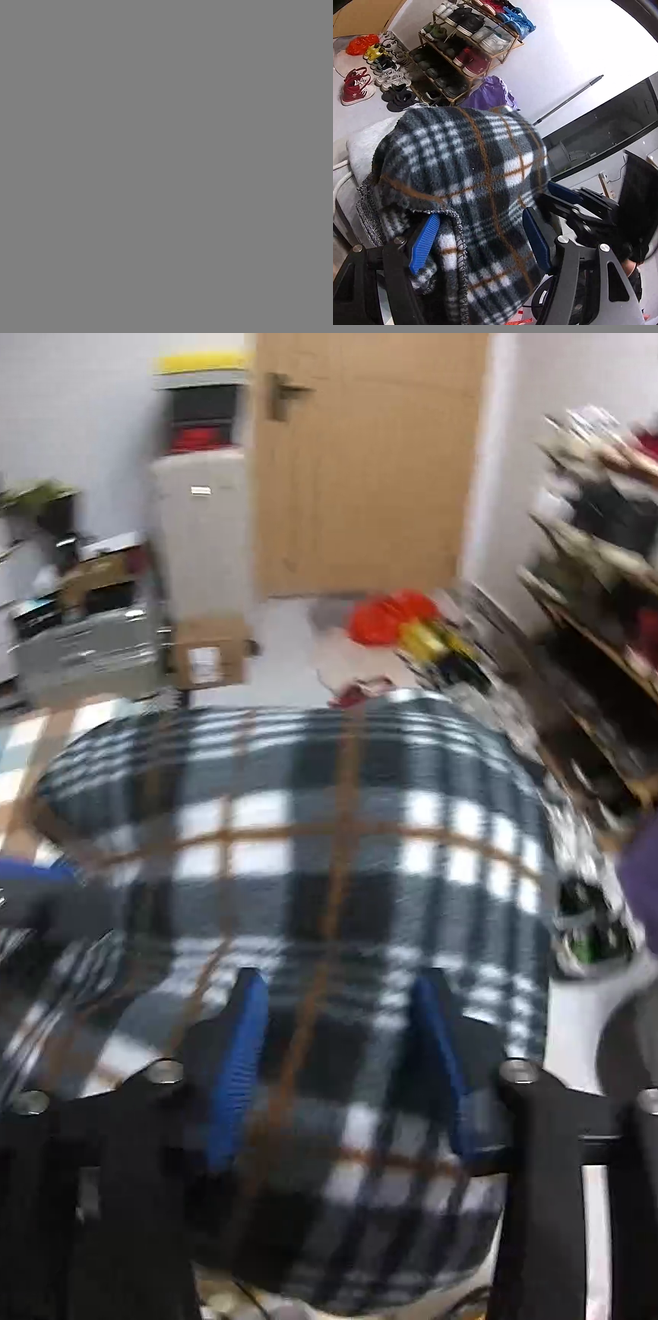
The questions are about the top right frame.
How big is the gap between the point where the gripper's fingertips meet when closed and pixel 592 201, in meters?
0.14

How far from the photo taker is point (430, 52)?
92.3 cm

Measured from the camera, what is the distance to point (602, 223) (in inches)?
5.12

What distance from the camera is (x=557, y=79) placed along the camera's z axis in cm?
90.1

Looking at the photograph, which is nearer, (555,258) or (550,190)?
(555,258)

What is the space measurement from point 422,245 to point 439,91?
46.76 inches

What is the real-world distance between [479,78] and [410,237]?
1091 millimetres

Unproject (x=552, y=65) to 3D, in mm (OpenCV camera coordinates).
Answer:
(403, -668, 865)

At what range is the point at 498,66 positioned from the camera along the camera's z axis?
0.97 m

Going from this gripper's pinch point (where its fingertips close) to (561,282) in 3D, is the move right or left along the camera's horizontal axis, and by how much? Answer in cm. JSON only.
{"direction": "right", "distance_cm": 4.0}

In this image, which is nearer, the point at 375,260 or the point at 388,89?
the point at 375,260

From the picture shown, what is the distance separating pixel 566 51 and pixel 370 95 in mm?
1350

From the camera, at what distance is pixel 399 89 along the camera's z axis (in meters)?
0.83

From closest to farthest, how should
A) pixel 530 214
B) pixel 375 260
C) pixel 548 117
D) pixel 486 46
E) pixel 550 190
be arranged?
pixel 375 260, pixel 530 214, pixel 550 190, pixel 486 46, pixel 548 117

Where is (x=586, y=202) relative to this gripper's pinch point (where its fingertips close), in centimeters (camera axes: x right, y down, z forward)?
(12.7, 0.6, 3.8)

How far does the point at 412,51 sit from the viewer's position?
35.22 inches

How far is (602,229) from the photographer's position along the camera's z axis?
130 millimetres

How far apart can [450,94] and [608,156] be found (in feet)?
5.54

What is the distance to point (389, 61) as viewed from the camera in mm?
813

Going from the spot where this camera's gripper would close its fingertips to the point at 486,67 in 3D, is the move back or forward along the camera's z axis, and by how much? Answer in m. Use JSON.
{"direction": "forward", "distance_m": 0.754}

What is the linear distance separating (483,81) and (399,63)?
84.9 centimetres

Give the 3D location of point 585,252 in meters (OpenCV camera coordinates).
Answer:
(0.054, 0.051, 0.067)

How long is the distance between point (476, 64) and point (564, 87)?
60.8 centimetres

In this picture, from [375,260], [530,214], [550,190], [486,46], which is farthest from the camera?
[486,46]

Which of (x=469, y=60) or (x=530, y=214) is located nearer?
(x=530, y=214)

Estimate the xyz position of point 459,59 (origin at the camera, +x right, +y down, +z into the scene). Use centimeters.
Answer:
(-22.2, -68.0, 83.3)

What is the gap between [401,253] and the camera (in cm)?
5.8
